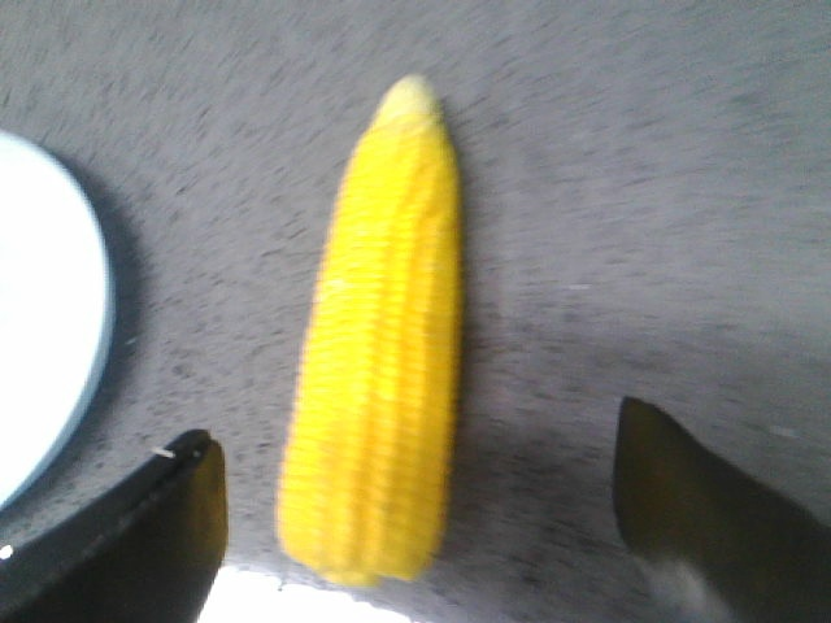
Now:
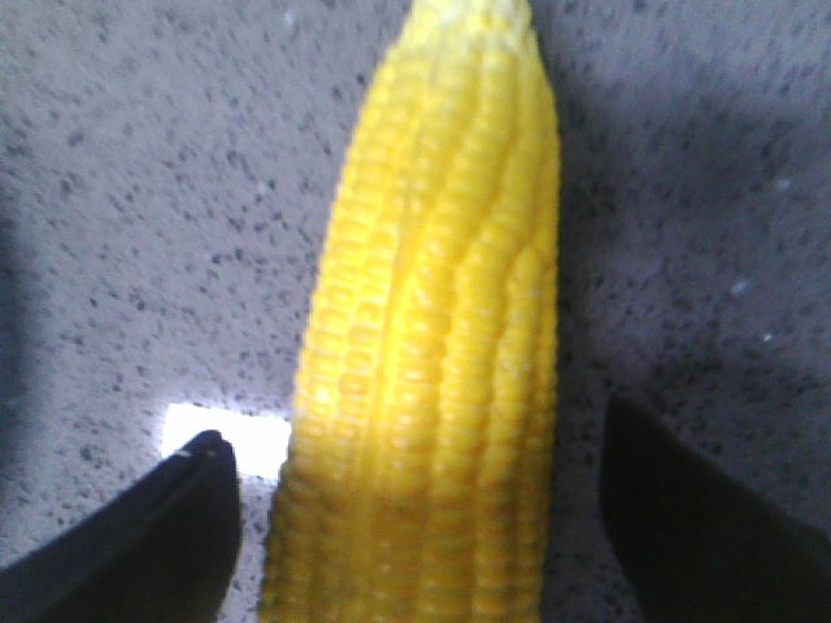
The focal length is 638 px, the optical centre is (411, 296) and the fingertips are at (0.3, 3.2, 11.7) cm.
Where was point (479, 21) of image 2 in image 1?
[413, 115]
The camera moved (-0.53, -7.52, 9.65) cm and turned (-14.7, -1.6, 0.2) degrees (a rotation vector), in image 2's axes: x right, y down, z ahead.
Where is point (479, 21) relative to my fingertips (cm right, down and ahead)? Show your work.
In image 1: (413, 115)
Lens distortion: small
Corrected for the turn = (413, 115) rotated by (14.7, 1.6, -0.2) degrees = (431, -81)
Parallax in y = -81 - 21 = -102 px
Pixels from centre = -81 - 296 = -377 px
Depth = (focal length * move down - pixels from centre * move ahead) / parallax = (638 * (-7.52) - (-377) * 9.65) / (-102) = (-4797.76 - (-3638.05)) / (-102) = -1159.71 / (-102) = 11.4 cm
Right of the camera = (x - centre x) * depth / focal length = (479 - 411) * 11.4 / 638 = 1.2 cm
Down from the camera = (y - centre y) * depth / focal length = (21 - 296) * 11.4 / 638 = -4.9 cm
Offset = (right, down, depth) - fingertips = (1.2, -4.9, 11.4) - (0.3, 3.2, 11.7) = (0.9, -8.1, -0.3) cm
Between the fingers? no
